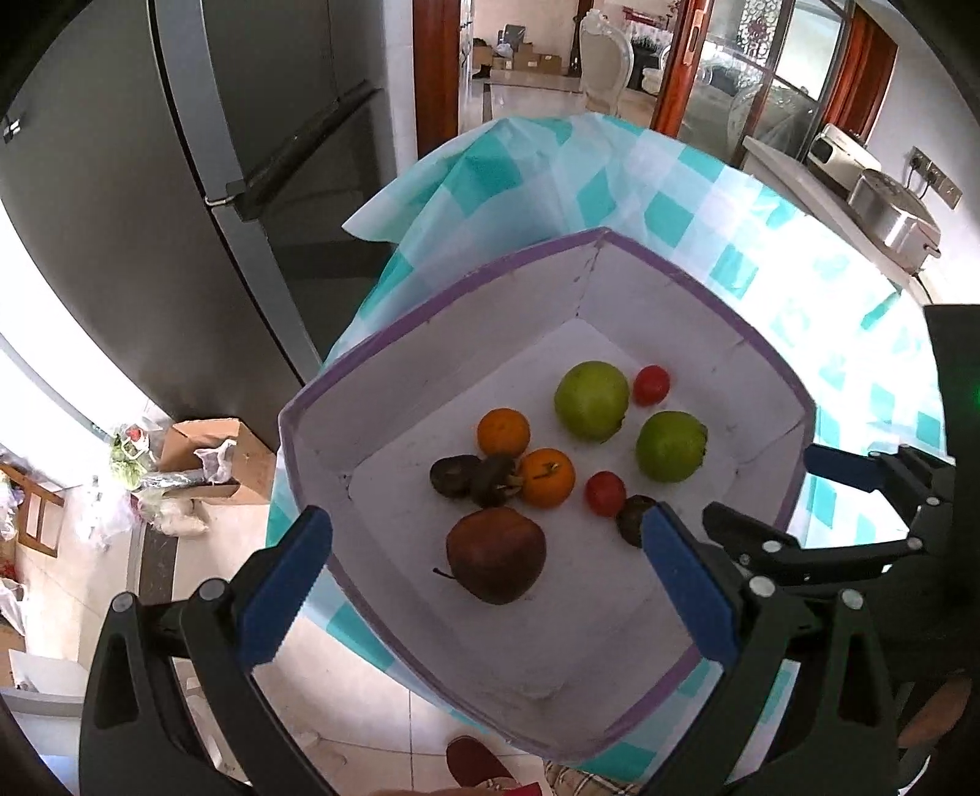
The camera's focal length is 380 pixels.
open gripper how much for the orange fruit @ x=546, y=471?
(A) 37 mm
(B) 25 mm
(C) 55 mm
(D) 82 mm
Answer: (A)
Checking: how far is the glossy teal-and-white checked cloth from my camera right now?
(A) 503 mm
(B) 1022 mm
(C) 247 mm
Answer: (C)
